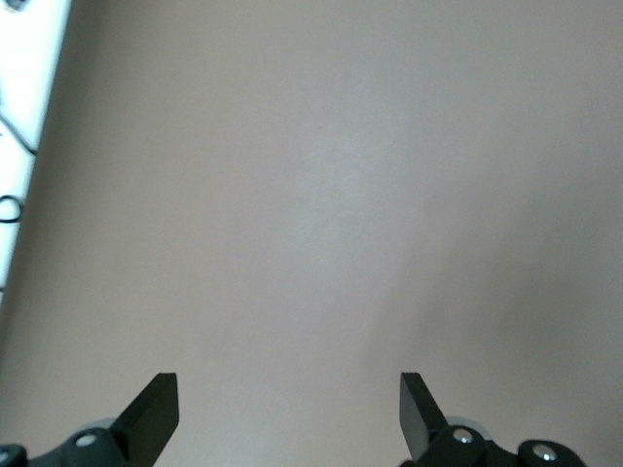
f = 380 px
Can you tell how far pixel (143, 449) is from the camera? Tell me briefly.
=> The depth is 4.7 in.
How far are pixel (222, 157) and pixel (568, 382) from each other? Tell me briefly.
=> Close to 17.0 in.
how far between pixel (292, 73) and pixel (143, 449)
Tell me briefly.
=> Around 13.9 in.
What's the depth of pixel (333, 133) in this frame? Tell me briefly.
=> It's 15.1 in away.
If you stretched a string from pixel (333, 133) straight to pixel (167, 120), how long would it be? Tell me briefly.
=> Roughly 7.5 in in a straight line.
